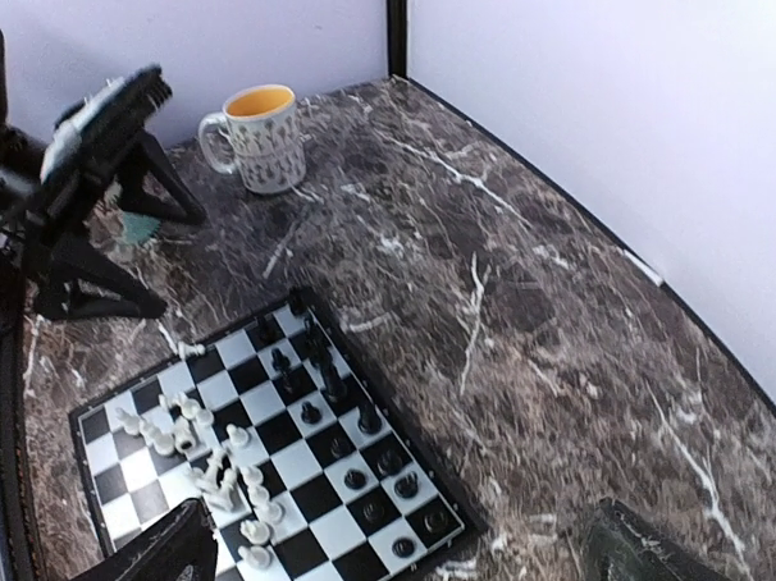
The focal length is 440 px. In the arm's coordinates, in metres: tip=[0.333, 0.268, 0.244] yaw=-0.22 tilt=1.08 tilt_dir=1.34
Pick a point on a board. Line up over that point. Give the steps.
Board: pixel (337, 563)
Spot straight below the gripper: (392, 570)
Offset right in the image ≈ -0.040 m
Offset up in the image ≈ 0.004 m
Image right, in the arm's axes = (cos(yaw), sin(yaw)) = (cos(-0.22), sin(-0.22)) = (0.976, -0.218)
Image up, in the arm's axes = (-sin(yaw), cos(yaw)) = (0.218, 0.976)
Move = offset right * image right + offset up * image up = -0.040 * (0.976, -0.218) + 0.004 * (0.218, 0.976) = (-0.038, 0.013) m
New position = tip + move = (0.333, 0.268) + (-0.038, 0.013) = (0.295, 0.281) m
Length of the move = sqrt((-0.038)^2 + 0.013^2) = 0.040 m
Lined up to begin with (within 0.02 m)? 0.040 >= 0.02, so no
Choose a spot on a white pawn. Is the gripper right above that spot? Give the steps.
White pawn: pixel (237, 435)
Spot straight below the gripper: (392, 570)
Offset right in the image ≈ -0.126 m
Offset up in the image ≈ 0.099 m
Image right, in the arm's axes = (cos(yaw), sin(yaw)) = (cos(-0.22), sin(-0.22)) = (0.976, -0.218)
Image up, in the arm's axes = (-sin(yaw), cos(yaw)) = (0.218, 0.976)
Move = offset right * image right + offset up * image up = -0.126 * (0.976, -0.218) + 0.099 * (0.218, 0.976) = (-0.101, 0.124) m
New position = tip + move = (0.333, 0.268) + (-0.101, 0.124) = (0.232, 0.392) m
Length of the move = sqrt((-0.101)^2 + 0.124^2) = 0.160 m
Lined up (within 0.02 m)? 0.160 >= 0.02, so no
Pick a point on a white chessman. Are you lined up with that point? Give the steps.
White chessman: pixel (258, 531)
Spot straight below the gripper: (392, 570)
Offset right in the image ≈ -0.097 m
Offset up in the image ≈ 0.022 m
Image right, in the arm's axes = (cos(yaw), sin(yaw)) = (cos(-0.22), sin(-0.22)) = (0.976, -0.218)
Image up, in the arm's axes = (-sin(yaw), cos(yaw)) = (0.218, 0.976)
Move = offset right * image right + offset up * image up = -0.097 * (0.976, -0.218) + 0.022 * (0.218, 0.976) = (-0.090, 0.043) m
New position = tip + move = (0.333, 0.268) + (-0.090, 0.043) = (0.243, 0.311) m
Length of the move = sqrt((-0.090)^2 + 0.043^2) = 0.100 m
Lined up (within 0.02 m)? 0.100 >= 0.02, so no
